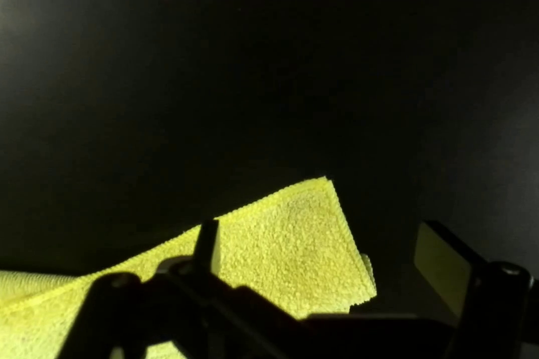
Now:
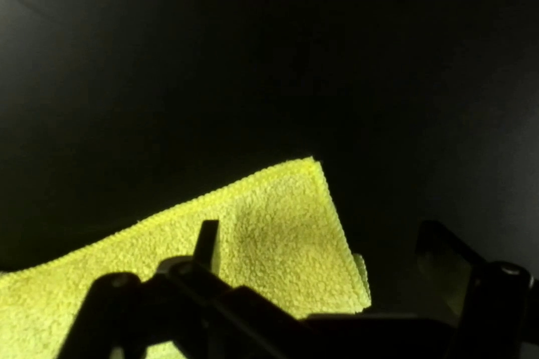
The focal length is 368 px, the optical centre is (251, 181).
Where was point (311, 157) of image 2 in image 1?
[324, 177]
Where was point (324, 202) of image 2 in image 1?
[336, 213]
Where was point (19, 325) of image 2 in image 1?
hidden
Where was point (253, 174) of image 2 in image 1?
[278, 192]
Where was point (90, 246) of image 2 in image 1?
[145, 252]
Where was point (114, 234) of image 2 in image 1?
[164, 242]
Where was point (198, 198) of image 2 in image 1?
[233, 211]
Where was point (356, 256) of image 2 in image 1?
[363, 255]
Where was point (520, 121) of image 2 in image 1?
[492, 142]
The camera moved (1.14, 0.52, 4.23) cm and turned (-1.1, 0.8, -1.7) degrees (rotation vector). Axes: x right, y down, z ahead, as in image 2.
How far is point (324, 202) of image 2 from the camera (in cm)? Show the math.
Match in image 1: (336, 213)
Lens distortion: small
Corrected for the turn = (336, 213) rotated by (1.1, -0.8, 1.7) degrees = (330, 208)
Shift in x = 330 − 324 = 6 px, too small to triangulate
Depth by eye ≈ 17.7 cm
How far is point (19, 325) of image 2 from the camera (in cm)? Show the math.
Match in image 1: hidden, so can't triangulate
Depth by eye ≈ 18.4 cm
